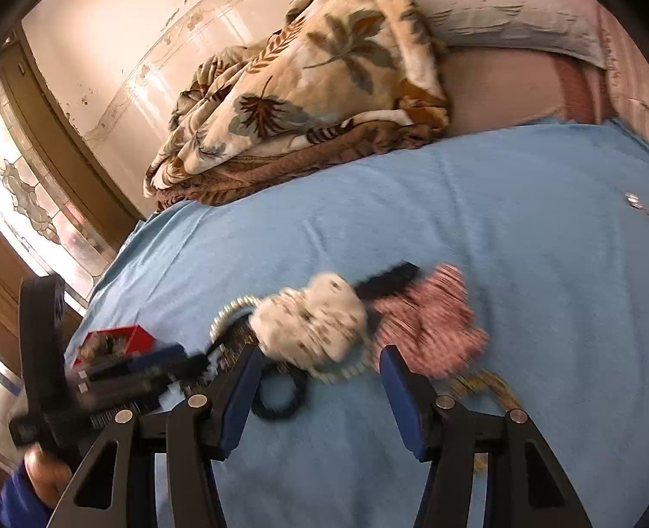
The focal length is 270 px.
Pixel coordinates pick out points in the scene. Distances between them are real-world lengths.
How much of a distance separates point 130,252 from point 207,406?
2.512ft

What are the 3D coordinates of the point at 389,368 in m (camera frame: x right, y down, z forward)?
(0.026, 0.042, 0.099)

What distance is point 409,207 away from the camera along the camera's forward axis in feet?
0.915

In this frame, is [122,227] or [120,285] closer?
[120,285]

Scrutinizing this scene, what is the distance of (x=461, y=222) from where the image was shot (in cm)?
23.3

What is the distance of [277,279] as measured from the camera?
288 mm

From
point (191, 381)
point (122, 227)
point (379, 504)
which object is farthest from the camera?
point (122, 227)

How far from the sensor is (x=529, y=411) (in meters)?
0.104

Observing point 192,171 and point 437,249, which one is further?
point 192,171

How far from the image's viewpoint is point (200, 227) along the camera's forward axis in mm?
512

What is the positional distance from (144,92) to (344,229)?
3.397 ft

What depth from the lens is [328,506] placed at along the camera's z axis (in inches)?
4.44

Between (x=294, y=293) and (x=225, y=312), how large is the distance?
0.114 meters

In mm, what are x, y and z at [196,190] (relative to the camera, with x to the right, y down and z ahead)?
(-318, -189, 591)

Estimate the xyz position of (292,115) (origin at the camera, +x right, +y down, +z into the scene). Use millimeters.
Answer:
(-50, -240, 377)

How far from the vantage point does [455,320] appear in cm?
14.7

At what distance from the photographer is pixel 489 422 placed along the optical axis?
62 millimetres

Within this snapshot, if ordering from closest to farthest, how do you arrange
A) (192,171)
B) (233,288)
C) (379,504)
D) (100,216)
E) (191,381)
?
(379,504) < (191,381) < (233,288) < (192,171) < (100,216)

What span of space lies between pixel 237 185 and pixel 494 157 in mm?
482

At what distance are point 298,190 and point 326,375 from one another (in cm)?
32.3

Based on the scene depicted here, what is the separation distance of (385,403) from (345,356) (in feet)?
0.161

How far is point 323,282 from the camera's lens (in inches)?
7.62

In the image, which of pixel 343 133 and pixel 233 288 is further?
pixel 343 133
